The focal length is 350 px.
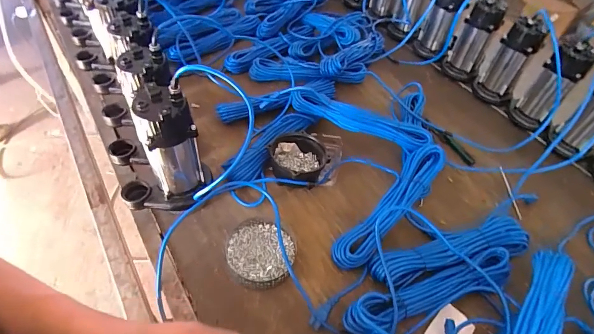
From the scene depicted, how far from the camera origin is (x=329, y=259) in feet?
2.291

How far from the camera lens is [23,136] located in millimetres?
1864

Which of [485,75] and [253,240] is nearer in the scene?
[253,240]

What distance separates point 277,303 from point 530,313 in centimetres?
43.2

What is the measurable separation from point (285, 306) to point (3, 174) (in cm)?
188.8

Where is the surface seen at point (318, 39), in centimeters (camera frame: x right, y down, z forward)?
(7.1, -42.5, 115.8)

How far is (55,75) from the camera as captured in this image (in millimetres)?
1061

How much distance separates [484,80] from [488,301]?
0.689 meters

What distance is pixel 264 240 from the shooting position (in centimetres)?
69.3

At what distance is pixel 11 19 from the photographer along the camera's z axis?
1624 mm

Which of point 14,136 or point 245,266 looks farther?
point 14,136

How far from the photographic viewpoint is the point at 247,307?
25.11 inches

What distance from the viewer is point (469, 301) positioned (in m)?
0.684

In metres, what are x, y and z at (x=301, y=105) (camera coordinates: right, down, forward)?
(0.011, -0.158, 0.893)

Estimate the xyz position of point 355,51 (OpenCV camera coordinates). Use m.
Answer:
(0.185, -0.364, 1.097)

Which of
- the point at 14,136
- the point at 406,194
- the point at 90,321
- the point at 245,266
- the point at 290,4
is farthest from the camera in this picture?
the point at 14,136

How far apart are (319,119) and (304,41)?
0.397 metres

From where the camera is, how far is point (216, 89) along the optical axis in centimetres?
100.0

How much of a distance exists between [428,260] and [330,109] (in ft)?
1.334

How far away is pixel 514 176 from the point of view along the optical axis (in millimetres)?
847

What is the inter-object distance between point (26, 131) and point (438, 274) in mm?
2143

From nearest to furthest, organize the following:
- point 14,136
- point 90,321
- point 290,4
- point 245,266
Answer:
point 90,321 < point 245,266 < point 290,4 < point 14,136

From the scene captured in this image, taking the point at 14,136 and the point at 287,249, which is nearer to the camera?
the point at 287,249
